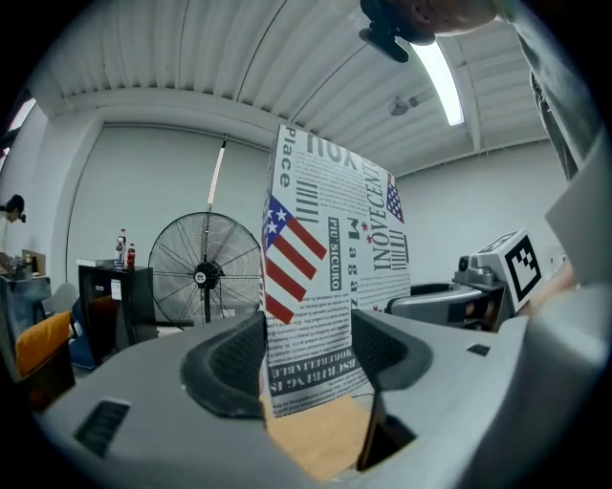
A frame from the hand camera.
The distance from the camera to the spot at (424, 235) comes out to 128 centimeters.
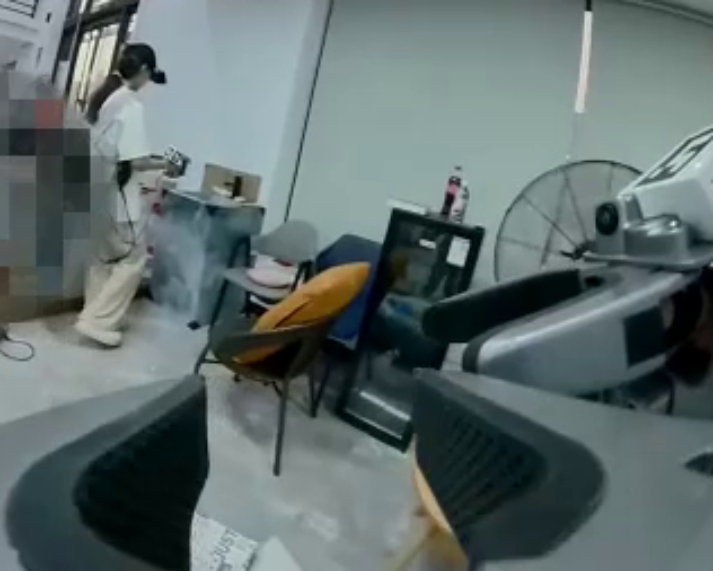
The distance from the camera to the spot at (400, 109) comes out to 183 centimeters.
